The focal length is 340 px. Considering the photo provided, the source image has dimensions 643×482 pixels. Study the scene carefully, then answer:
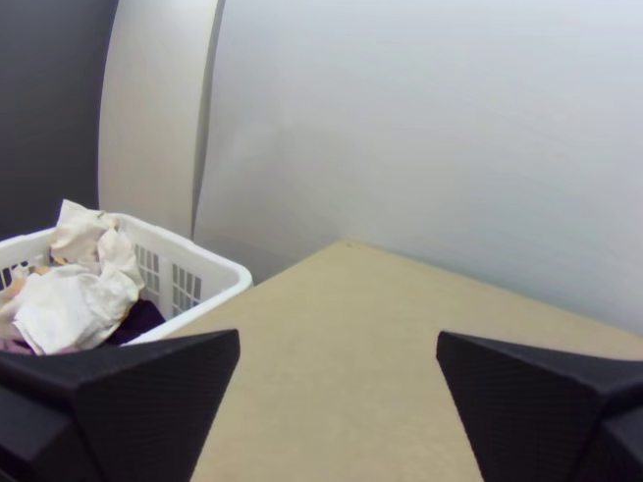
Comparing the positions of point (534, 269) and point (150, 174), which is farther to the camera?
point (150, 174)

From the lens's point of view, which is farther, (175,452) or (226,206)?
(226,206)

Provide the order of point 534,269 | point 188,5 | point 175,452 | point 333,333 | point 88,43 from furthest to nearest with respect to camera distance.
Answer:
point 88,43 → point 188,5 → point 534,269 → point 333,333 → point 175,452

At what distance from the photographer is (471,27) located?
447 mm

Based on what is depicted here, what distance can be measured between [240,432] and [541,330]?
0.405 m

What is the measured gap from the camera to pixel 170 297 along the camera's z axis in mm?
539

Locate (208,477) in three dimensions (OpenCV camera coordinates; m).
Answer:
(-0.072, 0.145, 0.164)

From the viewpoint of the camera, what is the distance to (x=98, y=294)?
42.8 cm

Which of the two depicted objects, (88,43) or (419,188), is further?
(88,43)

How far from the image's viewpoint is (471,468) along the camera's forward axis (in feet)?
0.610

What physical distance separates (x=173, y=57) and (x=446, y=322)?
0.886 metres

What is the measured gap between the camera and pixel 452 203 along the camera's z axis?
1.754ft

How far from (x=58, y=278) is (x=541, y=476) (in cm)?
55.5

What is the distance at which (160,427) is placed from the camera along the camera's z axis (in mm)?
60

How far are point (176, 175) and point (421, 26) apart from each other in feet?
2.191

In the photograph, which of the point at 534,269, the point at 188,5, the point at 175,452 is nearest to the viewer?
the point at 175,452

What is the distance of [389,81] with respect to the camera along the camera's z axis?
0.535 m

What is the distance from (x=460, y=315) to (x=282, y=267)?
15.73 inches

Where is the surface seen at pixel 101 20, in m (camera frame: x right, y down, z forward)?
(-0.770, -0.772, 0.800)

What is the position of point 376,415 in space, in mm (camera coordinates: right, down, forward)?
(42, 136, 237)

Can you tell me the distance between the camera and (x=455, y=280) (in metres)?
0.514

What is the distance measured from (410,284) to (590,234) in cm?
33.0

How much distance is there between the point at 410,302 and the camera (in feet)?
1.399
